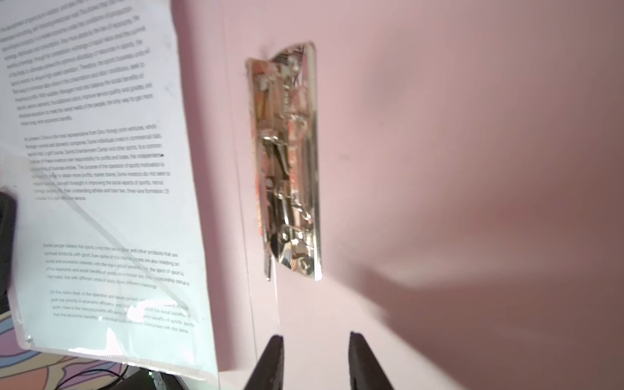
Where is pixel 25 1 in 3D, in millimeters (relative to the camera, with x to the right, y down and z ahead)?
(-190, -120, 172)

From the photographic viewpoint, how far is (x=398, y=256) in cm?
9.6

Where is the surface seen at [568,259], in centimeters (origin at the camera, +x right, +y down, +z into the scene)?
(6.8, 1.6, 6.6)

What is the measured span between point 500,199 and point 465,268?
24mm

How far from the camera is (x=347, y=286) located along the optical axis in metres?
0.115

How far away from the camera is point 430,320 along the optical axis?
0.093 m

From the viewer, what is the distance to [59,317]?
21.9 cm

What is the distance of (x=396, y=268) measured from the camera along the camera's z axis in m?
0.098

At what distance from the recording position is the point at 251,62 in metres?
0.114

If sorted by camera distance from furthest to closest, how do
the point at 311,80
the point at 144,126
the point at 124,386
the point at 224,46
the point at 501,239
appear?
the point at 124,386
the point at 144,126
the point at 224,46
the point at 311,80
the point at 501,239

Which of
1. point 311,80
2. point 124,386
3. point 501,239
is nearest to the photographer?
point 501,239

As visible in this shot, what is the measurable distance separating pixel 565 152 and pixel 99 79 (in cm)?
23.3

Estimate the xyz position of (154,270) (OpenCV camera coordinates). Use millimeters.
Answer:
(-113, 51, 179)

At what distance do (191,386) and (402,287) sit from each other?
0.328 m

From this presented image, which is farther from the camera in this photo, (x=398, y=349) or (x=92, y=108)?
(x=92, y=108)

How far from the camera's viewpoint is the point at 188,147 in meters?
0.155

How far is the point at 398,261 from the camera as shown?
9.7 centimetres

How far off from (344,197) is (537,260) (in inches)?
2.50

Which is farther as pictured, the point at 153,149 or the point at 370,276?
the point at 153,149

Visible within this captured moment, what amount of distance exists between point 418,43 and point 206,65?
11.6 cm

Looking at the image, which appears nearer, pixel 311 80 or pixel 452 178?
pixel 452 178

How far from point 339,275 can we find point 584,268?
0.080 meters

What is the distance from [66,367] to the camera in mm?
528
